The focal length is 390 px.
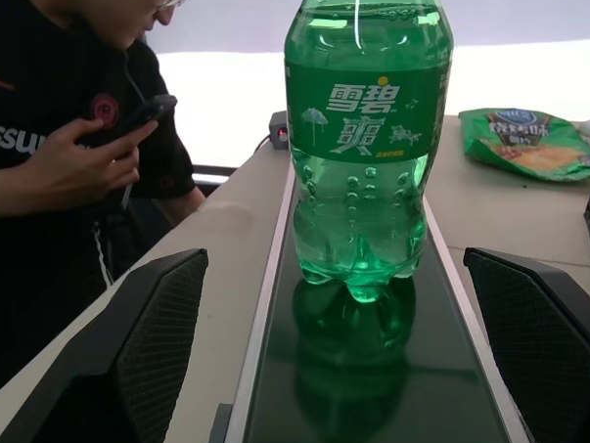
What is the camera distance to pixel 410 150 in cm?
14.5

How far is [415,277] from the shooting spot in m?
0.193

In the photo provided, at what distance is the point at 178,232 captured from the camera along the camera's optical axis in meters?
0.410

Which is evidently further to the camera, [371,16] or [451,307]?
[451,307]

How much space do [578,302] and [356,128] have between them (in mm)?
91

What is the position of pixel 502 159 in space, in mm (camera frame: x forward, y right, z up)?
(426, 232, 69)

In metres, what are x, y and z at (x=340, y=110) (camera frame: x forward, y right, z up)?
(0.135, 0.016, 0.039)

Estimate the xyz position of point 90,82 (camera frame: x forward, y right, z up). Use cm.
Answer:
(50.6, -26.7, 18.2)

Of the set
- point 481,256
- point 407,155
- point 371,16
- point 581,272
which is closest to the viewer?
point 481,256

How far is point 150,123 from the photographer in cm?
51.1

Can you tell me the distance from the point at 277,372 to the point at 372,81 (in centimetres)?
11.2

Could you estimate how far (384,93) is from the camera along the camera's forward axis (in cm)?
12.9

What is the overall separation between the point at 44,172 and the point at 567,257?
53.9 centimetres

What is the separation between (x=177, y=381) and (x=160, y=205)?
0.715 metres

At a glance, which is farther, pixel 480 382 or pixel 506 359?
pixel 480 382

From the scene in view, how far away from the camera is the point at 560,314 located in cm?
6.5

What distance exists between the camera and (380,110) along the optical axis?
0.133 meters

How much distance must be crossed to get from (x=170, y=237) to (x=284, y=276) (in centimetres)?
23.8

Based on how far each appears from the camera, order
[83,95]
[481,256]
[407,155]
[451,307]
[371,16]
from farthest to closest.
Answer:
[83,95]
[451,307]
[407,155]
[371,16]
[481,256]

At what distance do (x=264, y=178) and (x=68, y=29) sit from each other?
0.310 meters

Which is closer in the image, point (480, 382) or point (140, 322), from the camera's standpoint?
point (140, 322)

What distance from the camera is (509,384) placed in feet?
0.270

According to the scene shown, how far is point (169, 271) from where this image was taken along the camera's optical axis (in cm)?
8.0
